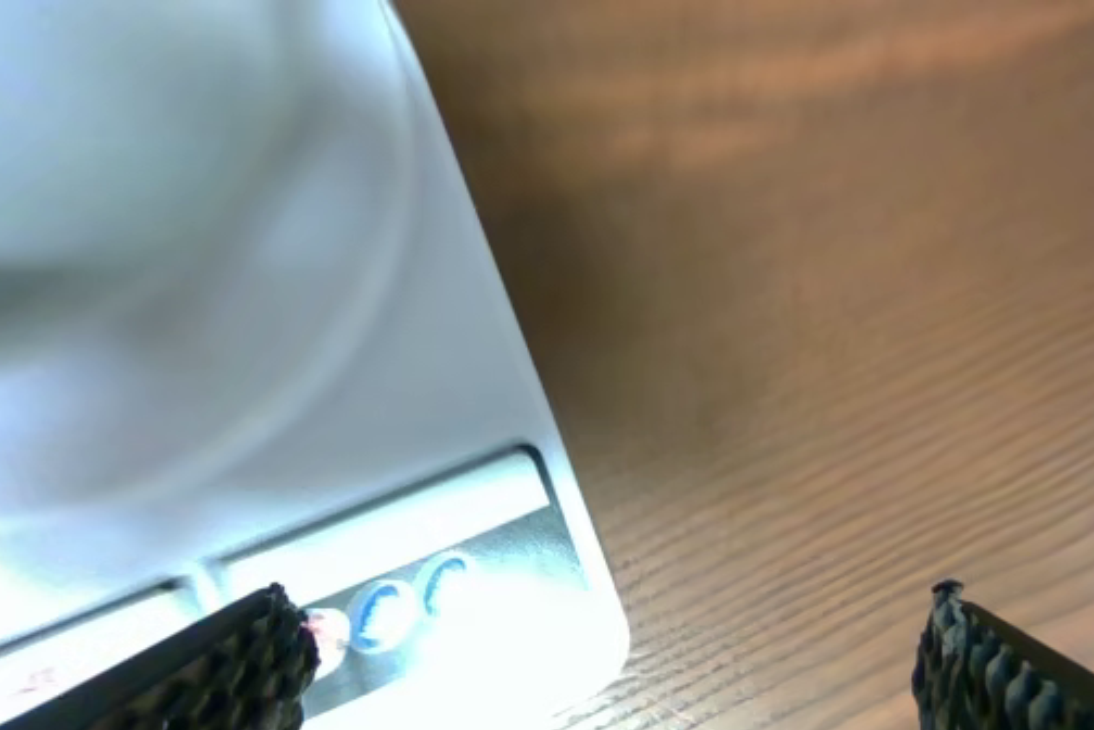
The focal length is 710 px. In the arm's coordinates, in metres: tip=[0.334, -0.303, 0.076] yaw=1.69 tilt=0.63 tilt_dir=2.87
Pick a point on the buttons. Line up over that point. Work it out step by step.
Buttons: pixel (409, 613)
Spot straight below the gripper: (539, 576)
Gap right in the picture ~ -0.028 m
Gap up in the picture ~ -0.008 m
Picture right, in the arm's axes = (cos(yaw), sin(yaw)) = (cos(1.69), sin(1.69)) = (-0.119, 0.993)
Picture up, in the arm's axes = (-sin(yaw), cos(yaw)) = (-0.993, -0.119)
Move = gap right * picture right + gap up * picture up = -0.028 * (-0.119, 0.993) + (-0.008) * (-0.993, -0.119) = (0.011, -0.027) m
Goal = tip + move = (0.334, -0.303) + (0.011, -0.027) = (0.345, -0.330) m
Length of the move = sqrt(0.011**2 + (-0.027)**2) = 0.029 m
Lined up before the move (within 0.02 m)? 0.029 >= 0.02, so no
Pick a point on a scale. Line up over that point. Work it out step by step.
Scale: pixel (461, 413)
Spot straight below the gripper: (539, 576)
Gap right in the picture ~ -0.018 m
Gap up in the picture ~ 0.034 m
Picture right, in the arm's axes = (cos(yaw), sin(yaw)) = (cos(1.69), sin(1.69)) = (-0.119, 0.993)
Picture up, in the arm's axes = (-sin(yaw), cos(yaw)) = (-0.993, -0.119)
Move = gap right * picture right + gap up * picture up = -0.018 * (-0.119, 0.993) + 0.034 * (-0.993, -0.119) = (-0.032, -0.022) m
Goal = tip + move = (0.334, -0.303) + (-0.032, -0.022) = (0.302, -0.325) m
Length of the move = sqrt((-0.032)**2 + (-0.022)**2) = 0.039 m
Lined up before the move (within 0.02 m)? 0.039 >= 0.02, so no
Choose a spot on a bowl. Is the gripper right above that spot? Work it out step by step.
Bowl: pixel (96, 131)
Spot straight below the gripper: (539, 576)
Gap right in the picture ~ -0.082 m
Gap up in the picture ~ 0.079 m
Picture right, in the arm's axes = (cos(yaw), sin(yaw)) = (cos(1.69), sin(1.69)) = (-0.119, 0.993)
Picture up, in the arm's axes = (-sin(yaw), cos(yaw)) = (-0.993, -0.119)
Move = gap right * picture right + gap up * picture up = -0.082 * (-0.119, 0.993) + 0.079 * (-0.993, -0.119) = (-0.069, -0.091) m
Goal = tip + move = (0.334, -0.303) + (-0.069, -0.091) = (0.265, -0.394) m
Length of the move = sqrt((-0.069)**2 + (-0.091)**2) = 0.114 m
Lined up (within 0.02 m)? 0.114 >= 0.02, so no
